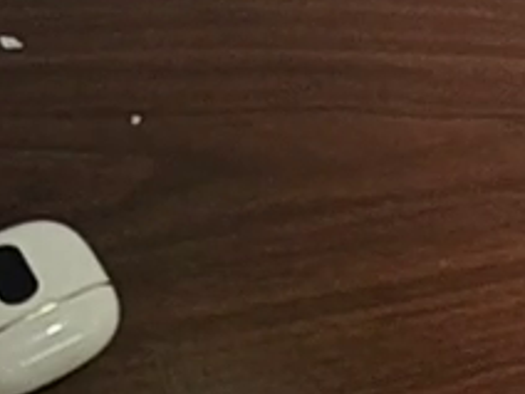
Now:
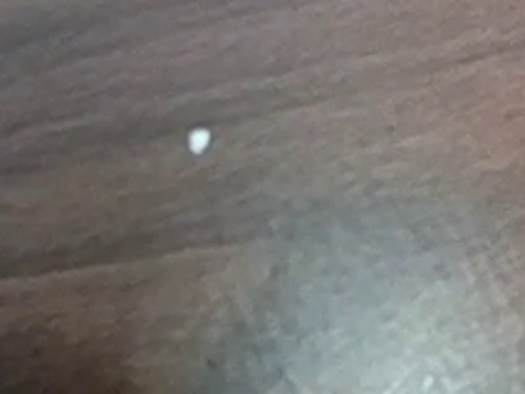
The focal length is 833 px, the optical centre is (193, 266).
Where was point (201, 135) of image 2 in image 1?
[140, 117]
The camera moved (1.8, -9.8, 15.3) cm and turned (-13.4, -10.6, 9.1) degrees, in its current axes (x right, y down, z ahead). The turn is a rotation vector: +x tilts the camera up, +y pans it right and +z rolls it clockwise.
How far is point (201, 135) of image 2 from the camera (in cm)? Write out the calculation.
In image 1: (140, 117)
Lens distortion: small
Without the rotation = (140, 117) rotated by (13.4, 10.6, -9.1) degrees = (255, -99)
Shift in y = -99 - 135 = -234 px
Pixels from centre = -99 - 266 = -365 px
Depth = (focal length * move down - pixels from centre * move ahead) / shift = (833 * (-9.8) - (-365) * 15.3) / (-234) = (-8163.4 - (-5584.5)) / (-234) = -2578.9 / (-234) = 11.0 cm
